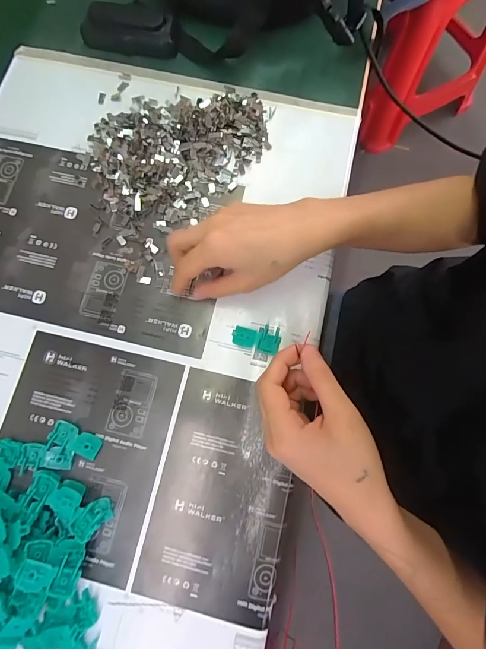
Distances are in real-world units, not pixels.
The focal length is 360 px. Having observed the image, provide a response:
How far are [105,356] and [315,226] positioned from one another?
0.22 meters

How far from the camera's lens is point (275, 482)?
0.31 meters

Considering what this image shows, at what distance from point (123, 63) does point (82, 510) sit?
46.0 cm

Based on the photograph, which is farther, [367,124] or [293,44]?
[367,124]

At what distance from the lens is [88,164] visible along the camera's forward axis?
1.217ft

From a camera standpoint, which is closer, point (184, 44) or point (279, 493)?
point (279, 493)

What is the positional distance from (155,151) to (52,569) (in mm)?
372

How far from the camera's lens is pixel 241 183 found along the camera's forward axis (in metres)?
0.37

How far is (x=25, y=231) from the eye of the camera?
0.36 meters

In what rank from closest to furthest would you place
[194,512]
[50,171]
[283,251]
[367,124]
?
[283,251], [194,512], [50,171], [367,124]

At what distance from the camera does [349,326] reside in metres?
0.42

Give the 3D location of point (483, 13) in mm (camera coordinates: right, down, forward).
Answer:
(675, -871, 954)

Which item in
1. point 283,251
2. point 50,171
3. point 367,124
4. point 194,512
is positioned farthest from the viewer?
point 367,124

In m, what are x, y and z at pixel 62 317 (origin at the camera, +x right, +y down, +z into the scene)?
(-0.172, -0.008, 0.343)

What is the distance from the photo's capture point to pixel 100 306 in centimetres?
34.5

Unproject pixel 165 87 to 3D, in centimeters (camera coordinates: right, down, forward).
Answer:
(-8.6, -26.5, 38.6)

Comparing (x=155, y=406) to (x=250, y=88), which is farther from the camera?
(x=250, y=88)

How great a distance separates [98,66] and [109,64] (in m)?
0.01

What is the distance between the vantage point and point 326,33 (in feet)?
1.25

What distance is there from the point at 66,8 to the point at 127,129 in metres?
1.21

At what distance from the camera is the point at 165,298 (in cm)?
34.4

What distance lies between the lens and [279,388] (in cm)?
26.2

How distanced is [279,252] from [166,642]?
396mm
